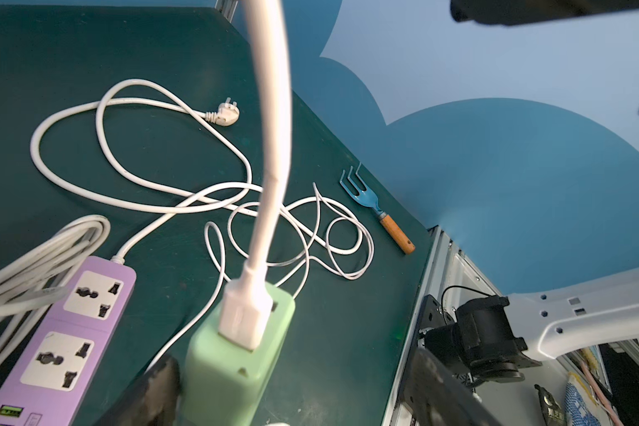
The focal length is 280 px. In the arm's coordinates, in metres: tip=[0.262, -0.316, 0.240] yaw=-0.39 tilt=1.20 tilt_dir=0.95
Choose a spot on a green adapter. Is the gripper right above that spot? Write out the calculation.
Green adapter: at (228, 363)
Spot straight below the gripper: (168, 406)
Gap right in the picture ~ -0.025 m, after correcting for the viewing angle (in raw pixels, the point is right of the landing spot)
Gap up in the picture ~ -0.004 m
Picture right, in the arm's axes = (cos(yaw), sin(yaw)) = (cos(-0.39), sin(-0.39)) = (0.925, -0.380)
Picture up, in the arm's axes = (-sin(yaw), cos(yaw)) = (0.380, 0.925)
Move = gap right * picture right + gap up * picture up = -0.025 * (0.925, -0.380) + (-0.004) * (0.380, 0.925) = (-0.025, 0.006) m
Goal = tip + move = (0.262, -0.316) + (-0.025, 0.006) = (0.237, -0.310) m
Length of the move = sqrt((-0.025)**2 + 0.006**2) = 0.026 m
Lined up (within 0.02 m)? 0.026 >= 0.02, so no
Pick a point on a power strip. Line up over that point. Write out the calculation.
Power strip: at (73, 341)
Spot straight below the gripper: (168, 406)
Gap right in the picture ~ -0.085 m
Gap up in the picture ~ 0.036 m
Picture right, in the arm's axes = (cos(yaw), sin(yaw)) = (cos(-0.39), sin(-0.39)) = (0.925, -0.380)
Picture up, in the arm's axes = (-sin(yaw), cos(yaw)) = (0.380, 0.925)
Move = gap right * picture right + gap up * picture up = -0.085 * (0.925, -0.380) + 0.036 * (0.380, 0.925) = (-0.065, 0.066) m
Goal = tip + move = (0.262, -0.316) + (-0.065, 0.066) = (0.197, -0.250) m
Length of the move = sqrt((-0.065)**2 + 0.066**2) = 0.093 m
Lined up before moving (within 0.02 m)? 0.093 >= 0.02, so no
